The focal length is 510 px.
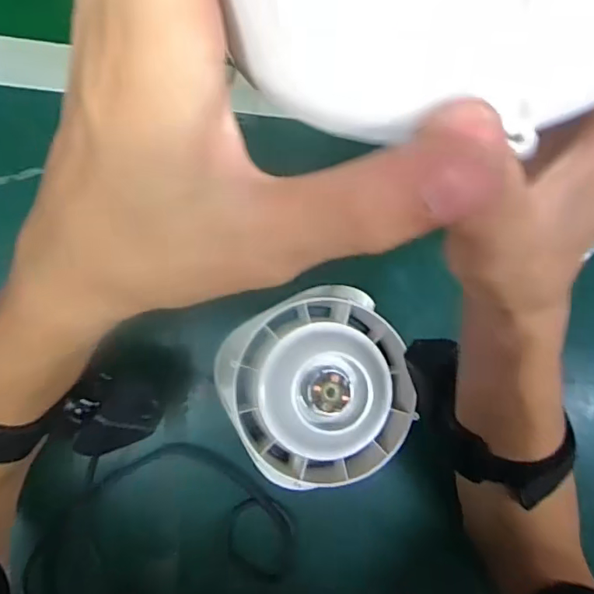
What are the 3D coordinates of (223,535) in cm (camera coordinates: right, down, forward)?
(-5.5, 17.8, 38.1)

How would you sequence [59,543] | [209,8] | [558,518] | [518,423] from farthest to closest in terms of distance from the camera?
[59,543], [558,518], [518,423], [209,8]

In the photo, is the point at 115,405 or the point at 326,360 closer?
the point at 115,405

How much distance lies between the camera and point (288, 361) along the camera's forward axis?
1.143 feet

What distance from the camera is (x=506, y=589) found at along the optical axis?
0.314 m

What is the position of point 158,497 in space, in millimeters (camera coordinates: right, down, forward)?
(-103, 150, 380)

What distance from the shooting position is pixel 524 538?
0.315 metres

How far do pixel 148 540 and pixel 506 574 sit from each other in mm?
247

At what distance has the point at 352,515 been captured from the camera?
40.2cm

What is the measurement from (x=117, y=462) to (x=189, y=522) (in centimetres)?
7.0

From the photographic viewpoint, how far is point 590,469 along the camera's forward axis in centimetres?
43.7

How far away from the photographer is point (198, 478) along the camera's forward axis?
1.263ft

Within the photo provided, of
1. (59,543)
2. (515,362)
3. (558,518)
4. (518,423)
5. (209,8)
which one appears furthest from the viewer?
(59,543)

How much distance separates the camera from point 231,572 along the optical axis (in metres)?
0.383

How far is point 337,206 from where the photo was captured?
0.103 metres

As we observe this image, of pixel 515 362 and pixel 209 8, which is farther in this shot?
pixel 515 362

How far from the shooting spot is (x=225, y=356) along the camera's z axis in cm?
39.1

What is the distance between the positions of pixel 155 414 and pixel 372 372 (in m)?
0.156

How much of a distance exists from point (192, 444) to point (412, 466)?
18.0cm

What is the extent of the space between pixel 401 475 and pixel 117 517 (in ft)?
0.727

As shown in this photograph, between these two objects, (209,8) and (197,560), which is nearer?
(209,8)

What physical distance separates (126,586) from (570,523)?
307mm

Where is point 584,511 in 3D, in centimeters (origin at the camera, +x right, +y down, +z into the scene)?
(24.8, 18.5, 44.0)
